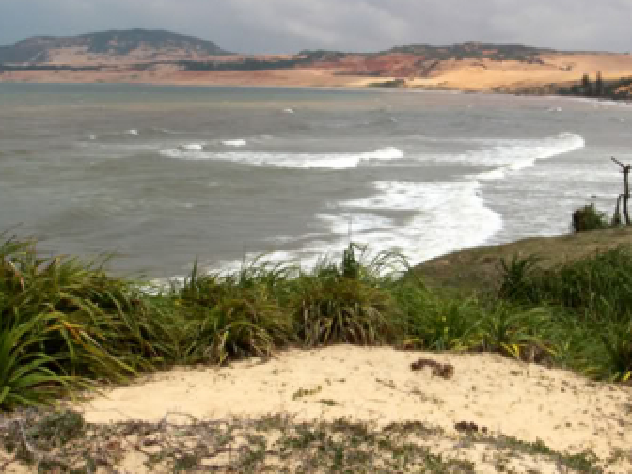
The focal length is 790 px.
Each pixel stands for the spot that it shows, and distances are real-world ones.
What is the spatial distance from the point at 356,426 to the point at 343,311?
233 centimetres

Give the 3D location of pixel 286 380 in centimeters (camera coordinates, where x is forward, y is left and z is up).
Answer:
(581, 20, -104)

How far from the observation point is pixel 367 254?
15172mm

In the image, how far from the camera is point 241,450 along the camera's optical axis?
4318mm

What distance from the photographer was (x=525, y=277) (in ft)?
32.6

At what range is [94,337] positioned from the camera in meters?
6.01

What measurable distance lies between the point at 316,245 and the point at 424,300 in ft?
28.3

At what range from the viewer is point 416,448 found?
454 cm

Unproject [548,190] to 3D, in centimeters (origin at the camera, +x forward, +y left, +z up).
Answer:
(2368, -714, 142)

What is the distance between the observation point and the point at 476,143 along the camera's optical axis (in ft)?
135

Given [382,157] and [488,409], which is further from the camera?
[382,157]

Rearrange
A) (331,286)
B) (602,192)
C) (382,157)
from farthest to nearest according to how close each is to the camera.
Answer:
(382,157) → (602,192) → (331,286)

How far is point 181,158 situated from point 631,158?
19536 millimetres

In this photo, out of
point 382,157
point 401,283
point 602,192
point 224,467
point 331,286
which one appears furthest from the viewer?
point 382,157

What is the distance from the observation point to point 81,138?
43.2 meters

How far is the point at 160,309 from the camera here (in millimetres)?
6570

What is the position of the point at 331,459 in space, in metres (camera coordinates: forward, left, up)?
(4.30, -0.09, -1.20)

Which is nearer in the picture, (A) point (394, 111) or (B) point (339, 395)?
(B) point (339, 395)

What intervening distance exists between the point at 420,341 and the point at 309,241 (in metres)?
9.94

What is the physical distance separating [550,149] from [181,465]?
35861 mm

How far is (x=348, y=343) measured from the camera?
6951 millimetres

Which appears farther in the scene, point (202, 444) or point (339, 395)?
point (339, 395)

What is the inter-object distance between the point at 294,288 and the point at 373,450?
3298 millimetres
